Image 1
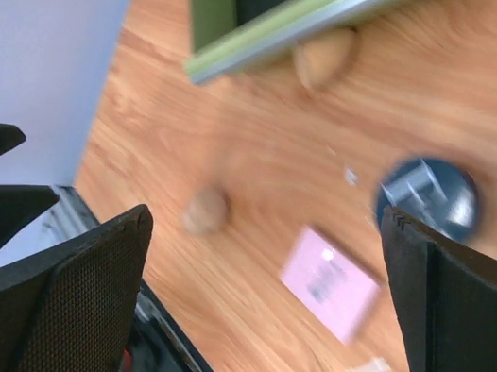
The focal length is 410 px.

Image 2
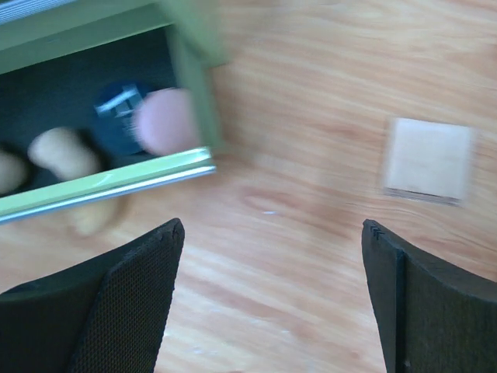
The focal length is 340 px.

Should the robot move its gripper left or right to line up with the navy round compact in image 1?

right

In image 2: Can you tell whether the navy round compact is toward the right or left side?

left

